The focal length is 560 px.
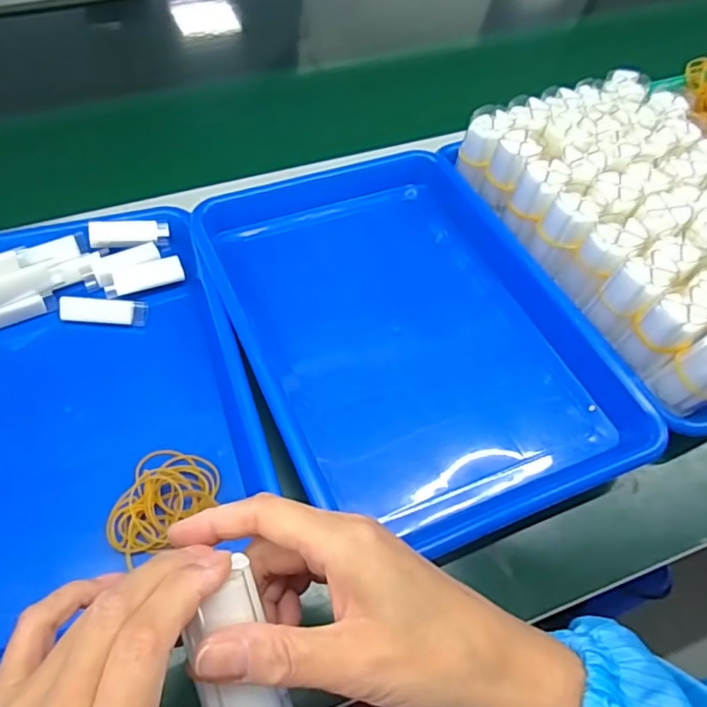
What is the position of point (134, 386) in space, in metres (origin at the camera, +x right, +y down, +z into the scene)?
(-0.164, 0.024, 0.397)

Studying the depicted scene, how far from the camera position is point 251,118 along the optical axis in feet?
8.226

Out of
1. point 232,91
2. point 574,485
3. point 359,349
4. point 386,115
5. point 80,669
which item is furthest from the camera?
point 386,115

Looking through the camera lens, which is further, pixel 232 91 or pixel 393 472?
pixel 232 91

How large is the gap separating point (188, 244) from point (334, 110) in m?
2.495

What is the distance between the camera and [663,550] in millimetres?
388

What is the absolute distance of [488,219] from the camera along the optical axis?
50.3 centimetres

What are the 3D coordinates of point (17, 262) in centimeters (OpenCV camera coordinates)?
(-25.9, -7.1, 40.3)

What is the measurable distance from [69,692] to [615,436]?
1.238 feet

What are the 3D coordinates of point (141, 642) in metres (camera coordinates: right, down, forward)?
(-0.070, 0.095, 0.171)

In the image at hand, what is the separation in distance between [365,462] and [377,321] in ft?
0.385

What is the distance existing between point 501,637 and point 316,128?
2.764 metres

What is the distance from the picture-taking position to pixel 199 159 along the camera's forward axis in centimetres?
241.6

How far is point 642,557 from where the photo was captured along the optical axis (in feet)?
1.273

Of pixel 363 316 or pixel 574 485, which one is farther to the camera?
pixel 363 316

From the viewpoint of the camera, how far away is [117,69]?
1.984 m

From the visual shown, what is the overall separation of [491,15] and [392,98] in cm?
49.7

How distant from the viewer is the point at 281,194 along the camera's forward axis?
0.494m

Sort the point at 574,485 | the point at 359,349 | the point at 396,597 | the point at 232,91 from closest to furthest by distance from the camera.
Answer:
the point at 396,597, the point at 574,485, the point at 359,349, the point at 232,91

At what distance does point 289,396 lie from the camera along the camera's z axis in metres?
0.404

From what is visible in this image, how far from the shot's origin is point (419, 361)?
441 millimetres

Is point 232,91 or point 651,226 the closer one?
point 651,226

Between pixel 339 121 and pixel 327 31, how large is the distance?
1.219ft
